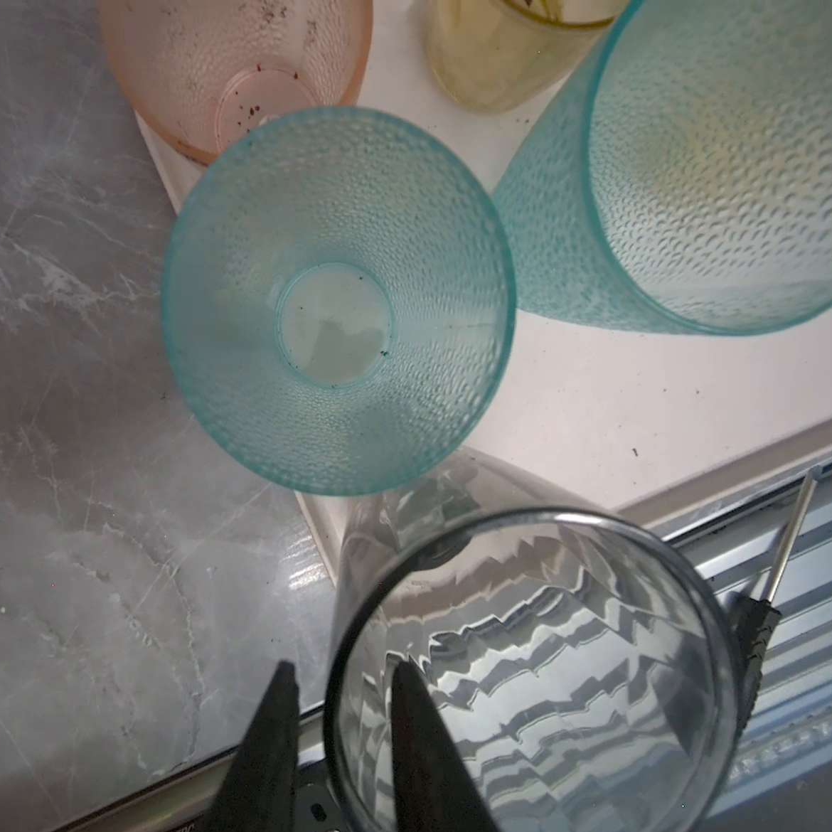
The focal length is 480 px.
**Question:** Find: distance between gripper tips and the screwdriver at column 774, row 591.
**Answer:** 266mm.

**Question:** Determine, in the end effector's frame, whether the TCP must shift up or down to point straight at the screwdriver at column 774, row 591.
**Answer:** Down.

